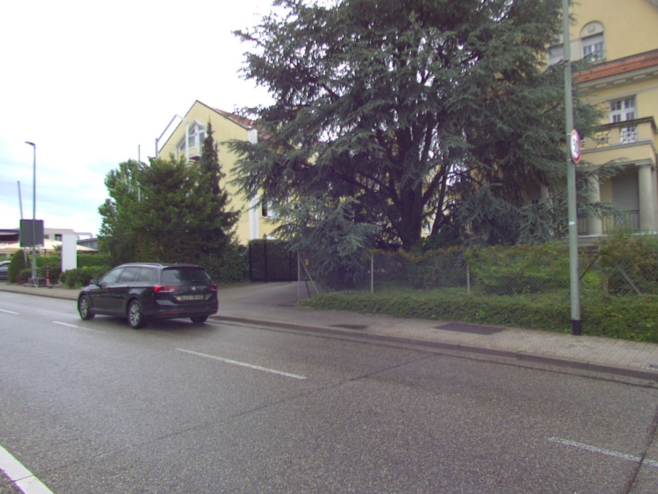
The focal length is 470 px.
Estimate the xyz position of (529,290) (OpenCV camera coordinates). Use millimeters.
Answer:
(4783, 1015, 11037)

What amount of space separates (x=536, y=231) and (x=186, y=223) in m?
13.9

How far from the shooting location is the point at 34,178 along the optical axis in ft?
97.7

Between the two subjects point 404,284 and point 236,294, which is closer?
point 236,294

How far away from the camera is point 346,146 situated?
12.0m

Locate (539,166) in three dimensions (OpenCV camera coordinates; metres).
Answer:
(6.12, -2.28, 13.46)

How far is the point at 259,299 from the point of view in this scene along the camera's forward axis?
16.7m

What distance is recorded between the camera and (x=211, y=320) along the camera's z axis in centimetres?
974

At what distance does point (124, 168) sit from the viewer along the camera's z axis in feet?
156

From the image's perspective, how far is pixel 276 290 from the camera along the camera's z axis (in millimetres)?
19245

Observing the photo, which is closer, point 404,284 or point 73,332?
point 73,332

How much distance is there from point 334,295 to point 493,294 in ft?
15.6

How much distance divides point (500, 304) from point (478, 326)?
0.63 metres

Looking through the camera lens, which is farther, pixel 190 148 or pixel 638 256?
pixel 190 148

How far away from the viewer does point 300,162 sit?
14.2 m

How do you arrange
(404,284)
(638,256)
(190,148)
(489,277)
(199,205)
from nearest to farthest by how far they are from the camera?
(638,256) < (489,277) < (404,284) < (199,205) < (190,148)

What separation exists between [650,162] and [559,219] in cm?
779

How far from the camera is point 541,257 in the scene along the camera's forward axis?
1054cm

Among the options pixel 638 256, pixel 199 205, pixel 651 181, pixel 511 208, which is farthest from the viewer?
pixel 199 205

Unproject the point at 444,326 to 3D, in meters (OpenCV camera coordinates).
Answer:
(2.42, 1.63, 9.75)

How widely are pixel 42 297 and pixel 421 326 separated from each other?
64.4 feet

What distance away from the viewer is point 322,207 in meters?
12.2

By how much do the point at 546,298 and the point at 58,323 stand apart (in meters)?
11.7
